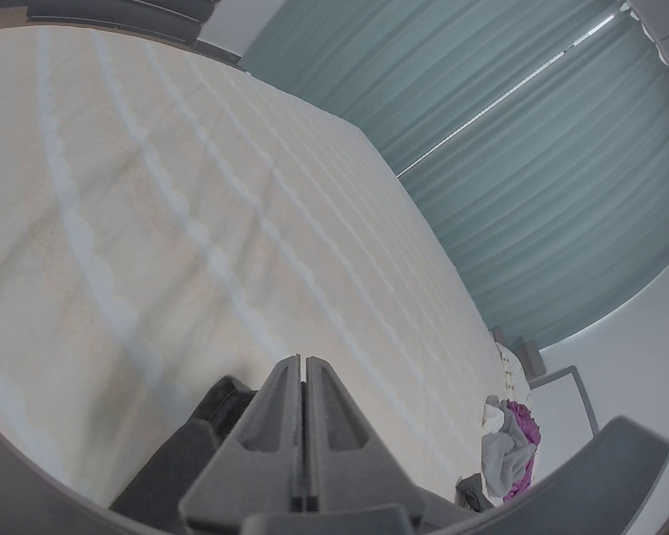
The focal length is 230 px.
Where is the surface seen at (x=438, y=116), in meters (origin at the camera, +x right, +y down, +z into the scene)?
(0.666, -0.897, 1.174)

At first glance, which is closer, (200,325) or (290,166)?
(200,325)

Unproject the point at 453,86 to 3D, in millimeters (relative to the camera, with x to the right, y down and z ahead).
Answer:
(762, -1063, 1067)

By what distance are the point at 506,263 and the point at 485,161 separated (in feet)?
2.243

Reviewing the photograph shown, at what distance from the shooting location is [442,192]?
1339mm

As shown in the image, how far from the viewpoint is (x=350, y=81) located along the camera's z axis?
1254 mm

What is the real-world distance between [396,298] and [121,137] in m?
0.411

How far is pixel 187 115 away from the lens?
193 millimetres

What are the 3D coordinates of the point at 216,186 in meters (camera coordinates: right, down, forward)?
(-0.110, -0.075, 0.189)

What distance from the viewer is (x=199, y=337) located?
0.413 ft

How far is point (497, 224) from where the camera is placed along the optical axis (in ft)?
4.260

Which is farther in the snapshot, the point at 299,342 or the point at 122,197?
the point at 299,342

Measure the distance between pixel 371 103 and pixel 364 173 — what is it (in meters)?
1.043

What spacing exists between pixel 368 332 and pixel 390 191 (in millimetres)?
618

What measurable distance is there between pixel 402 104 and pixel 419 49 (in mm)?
402

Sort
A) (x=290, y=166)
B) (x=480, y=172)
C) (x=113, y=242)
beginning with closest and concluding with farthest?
(x=113, y=242), (x=290, y=166), (x=480, y=172)

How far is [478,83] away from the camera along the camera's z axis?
1004mm

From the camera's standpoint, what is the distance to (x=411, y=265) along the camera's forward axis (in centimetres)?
52.9

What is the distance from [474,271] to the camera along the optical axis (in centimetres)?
147.2

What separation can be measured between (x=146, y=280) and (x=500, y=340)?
1.951 metres

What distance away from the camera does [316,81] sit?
1.335 metres

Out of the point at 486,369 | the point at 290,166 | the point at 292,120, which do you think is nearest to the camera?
the point at 290,166
